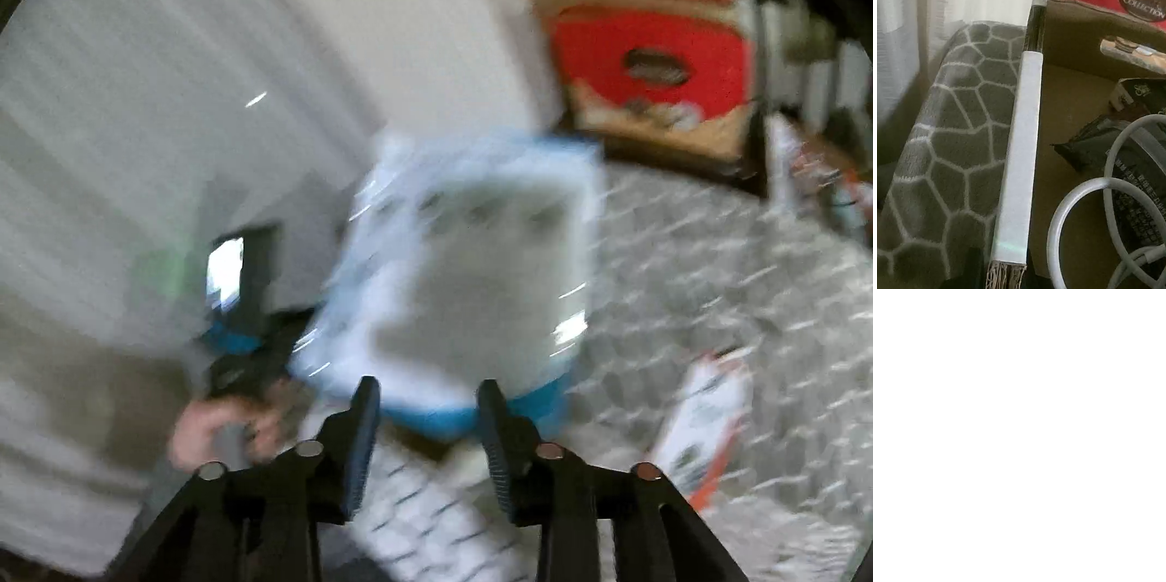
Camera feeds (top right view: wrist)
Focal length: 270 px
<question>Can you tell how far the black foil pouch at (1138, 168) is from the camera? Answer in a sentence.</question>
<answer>Relative to the camera, the black foil pouch at (1138, 168) sits at a depth of 129 millimeters.</answer>
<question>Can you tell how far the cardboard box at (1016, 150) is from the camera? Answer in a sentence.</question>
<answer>Relative to the camera, the cardboard box at (1016, 150) sits at a depth of 89 millimeters.</answer>
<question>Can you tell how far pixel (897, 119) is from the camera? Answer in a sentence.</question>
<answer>Relative to the camera, pixel (897, 119) sits at a depth of 326 millimeters.</answer>
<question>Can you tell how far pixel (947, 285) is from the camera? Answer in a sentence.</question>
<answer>Relative to the camera, pixel (947, 285) sits at a depth of 82 millimeters.</answer>
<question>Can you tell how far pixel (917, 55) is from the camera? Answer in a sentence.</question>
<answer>Relative to the camera, pixel (917, 55) sits at a depth of 276 millimeters.</answer>
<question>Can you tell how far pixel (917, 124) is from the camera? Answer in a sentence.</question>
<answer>Relative to the camera, pixel (917, 124) sits at a depth of 167 millimeters.</answer>
